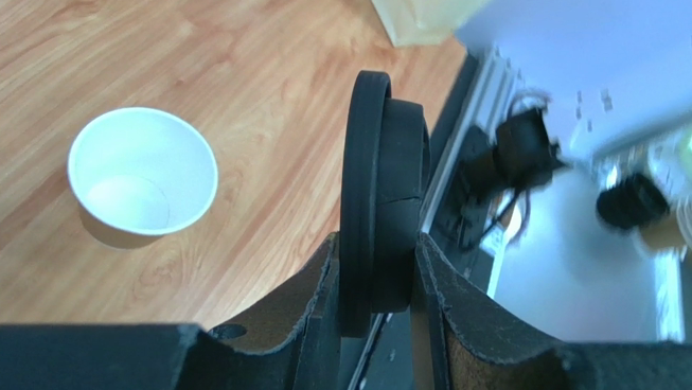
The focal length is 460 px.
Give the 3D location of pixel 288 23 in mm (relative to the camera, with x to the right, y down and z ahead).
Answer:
(-67, -204, 546)

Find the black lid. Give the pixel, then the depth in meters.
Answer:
(382, 193), 0.126 meters

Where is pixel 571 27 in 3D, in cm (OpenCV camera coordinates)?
(36.5, -27.2, 70.5)

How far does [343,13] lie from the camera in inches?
23.99

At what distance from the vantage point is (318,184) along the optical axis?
1.602ft

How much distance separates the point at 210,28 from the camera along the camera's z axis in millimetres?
485

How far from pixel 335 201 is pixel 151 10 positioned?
262mm

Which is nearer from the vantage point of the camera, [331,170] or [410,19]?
[331,170]

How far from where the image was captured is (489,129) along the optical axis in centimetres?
68.6

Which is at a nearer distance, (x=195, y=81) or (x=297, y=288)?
(x=297, y=288)

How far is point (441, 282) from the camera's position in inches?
3.90

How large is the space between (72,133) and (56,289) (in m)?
0.124

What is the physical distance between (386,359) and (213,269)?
0.190 m

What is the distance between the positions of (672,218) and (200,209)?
79.1cm

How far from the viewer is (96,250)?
1.177 feet

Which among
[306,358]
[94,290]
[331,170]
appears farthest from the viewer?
[331,170]

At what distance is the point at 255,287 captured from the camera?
1.356ft

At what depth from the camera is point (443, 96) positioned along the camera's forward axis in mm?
665
